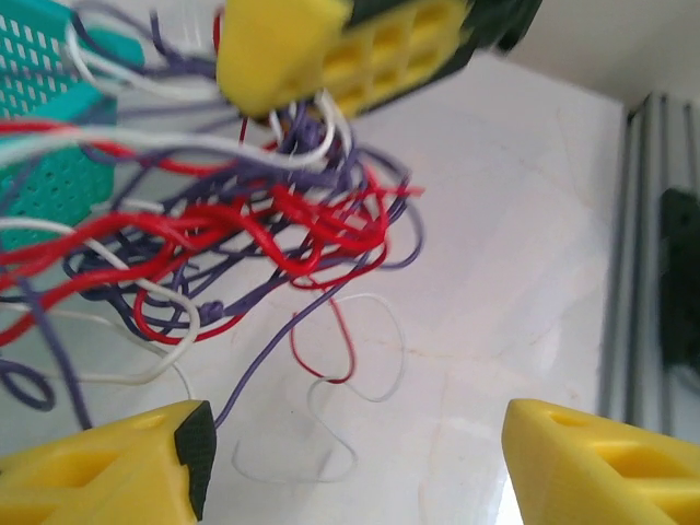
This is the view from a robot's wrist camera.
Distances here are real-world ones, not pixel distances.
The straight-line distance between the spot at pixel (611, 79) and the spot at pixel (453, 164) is 33.6 cm.
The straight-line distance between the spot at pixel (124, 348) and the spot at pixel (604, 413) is 29.3 cm.
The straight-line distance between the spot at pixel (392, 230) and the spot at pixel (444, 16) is 22.7 cm.
